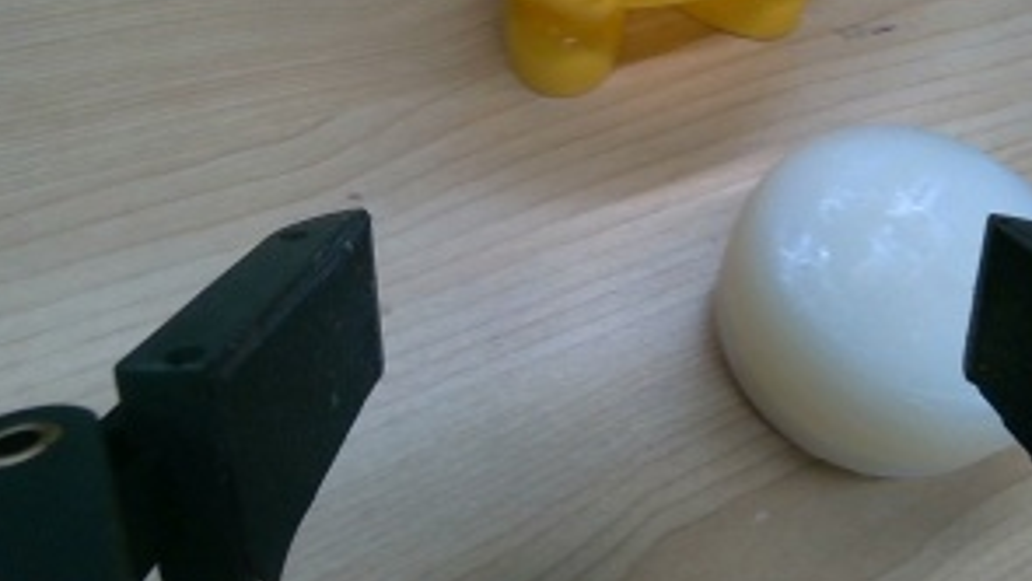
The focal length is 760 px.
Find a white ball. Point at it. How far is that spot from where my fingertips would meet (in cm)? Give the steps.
Where the fingertips would meet: pixel (666, 261), depth: about 11.4 cm
White ball: pixel (872, 299), depth: about 13.0 cm
Forward = object depth - fingertip depth = 13.0 - 11.4 = 1.6 cm
Right of the fingertips: about 3.7 cm
Down from the fingertips: about 0.8 cm
Straight-line distance = sqrt(forward^2 + right^2 + down^2) = sqrt(1.6^2 + 3.7^2 + 0.8^2) = 4.1 cm
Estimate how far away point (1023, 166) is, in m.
0.197
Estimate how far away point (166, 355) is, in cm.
6.3
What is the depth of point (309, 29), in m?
0.203
